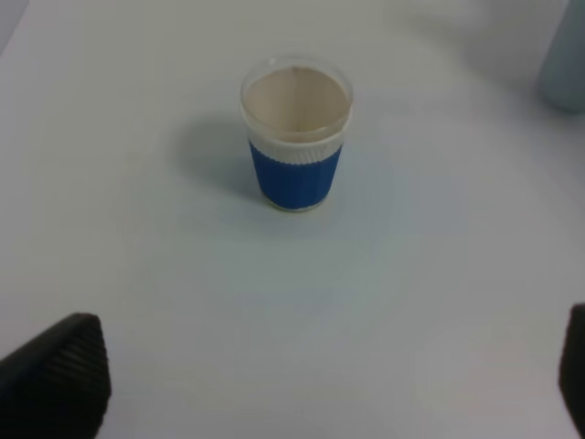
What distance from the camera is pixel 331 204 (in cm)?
43.1

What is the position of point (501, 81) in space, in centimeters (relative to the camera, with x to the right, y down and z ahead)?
(19.5, -12.5, 52.2)

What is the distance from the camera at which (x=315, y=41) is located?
0.556 meters

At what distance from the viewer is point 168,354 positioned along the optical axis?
0.353m

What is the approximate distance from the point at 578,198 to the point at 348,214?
0.588ft

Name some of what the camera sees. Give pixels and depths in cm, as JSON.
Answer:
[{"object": "white table", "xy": [138, 275], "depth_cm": 38.9}, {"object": "blue-sleeved white cup", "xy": [297, 137], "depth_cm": 34.8}]

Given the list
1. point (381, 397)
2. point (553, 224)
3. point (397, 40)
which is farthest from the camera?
point (397, 40)

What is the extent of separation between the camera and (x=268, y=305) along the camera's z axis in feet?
1.231

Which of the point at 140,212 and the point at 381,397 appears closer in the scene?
the point at 381,397

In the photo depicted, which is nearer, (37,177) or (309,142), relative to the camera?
(309,142)

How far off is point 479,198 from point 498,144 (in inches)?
2.56

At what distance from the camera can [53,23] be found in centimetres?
57.2

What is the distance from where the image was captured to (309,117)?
0.384 meters

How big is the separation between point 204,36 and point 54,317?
0.319 metres

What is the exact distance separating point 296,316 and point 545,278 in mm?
175

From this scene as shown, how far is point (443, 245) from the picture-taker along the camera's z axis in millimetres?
407

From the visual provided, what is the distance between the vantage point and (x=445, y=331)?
0.364 m

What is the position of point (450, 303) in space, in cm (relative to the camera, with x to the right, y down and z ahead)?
(10.7, 5.9, 37.7)
